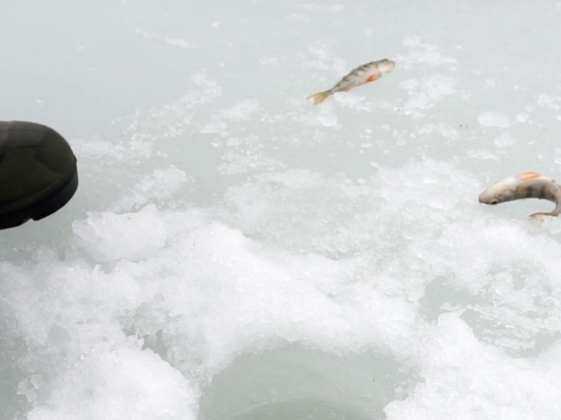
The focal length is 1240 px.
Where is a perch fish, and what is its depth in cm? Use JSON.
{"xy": [356, 78], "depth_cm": 121.0}
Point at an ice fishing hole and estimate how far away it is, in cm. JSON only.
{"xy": [299, 398], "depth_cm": 98.0}
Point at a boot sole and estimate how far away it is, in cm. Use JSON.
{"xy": [15, 215], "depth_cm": 104.5}
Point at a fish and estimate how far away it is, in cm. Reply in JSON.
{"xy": [527, 191], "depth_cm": 108.7}
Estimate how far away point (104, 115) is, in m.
1.195
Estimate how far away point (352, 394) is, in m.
0.971
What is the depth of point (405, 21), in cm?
134.0
